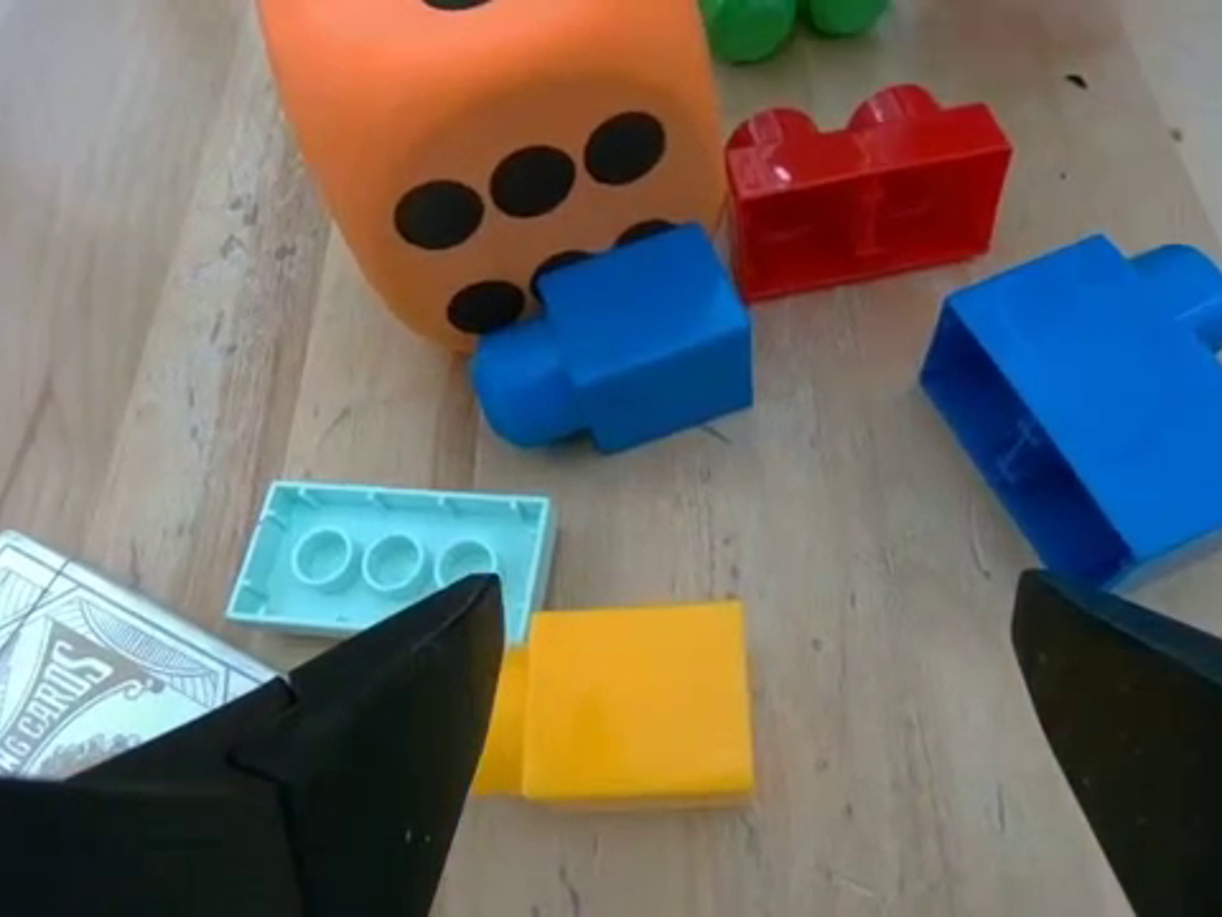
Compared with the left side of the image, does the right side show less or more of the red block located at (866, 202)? more
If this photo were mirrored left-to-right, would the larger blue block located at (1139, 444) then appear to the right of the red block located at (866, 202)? no
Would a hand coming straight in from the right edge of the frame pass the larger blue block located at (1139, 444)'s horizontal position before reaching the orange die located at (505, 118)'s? yes
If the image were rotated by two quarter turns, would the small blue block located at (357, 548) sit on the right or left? right
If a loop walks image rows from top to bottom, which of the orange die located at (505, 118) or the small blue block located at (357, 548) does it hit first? the orange die
